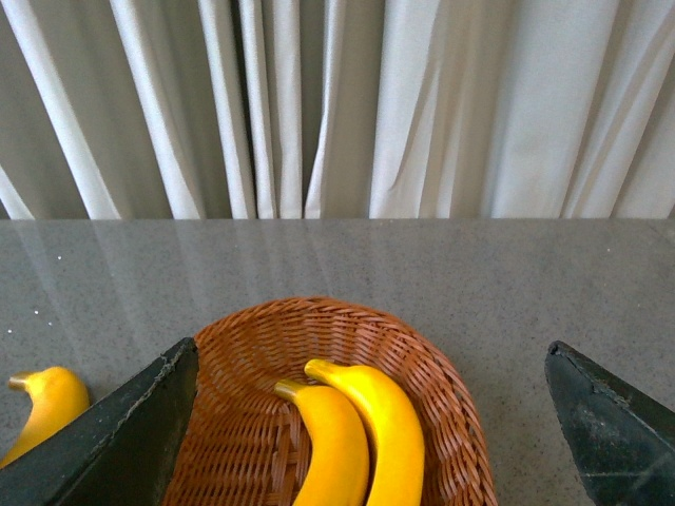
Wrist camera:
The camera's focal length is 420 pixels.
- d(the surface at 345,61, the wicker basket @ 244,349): 14.5 in.
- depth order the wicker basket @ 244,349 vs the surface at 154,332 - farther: The surface at 154,332.
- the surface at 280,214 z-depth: 25.6 in.
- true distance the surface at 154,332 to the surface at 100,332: 2.3 in.
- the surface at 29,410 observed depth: 14.4 in.
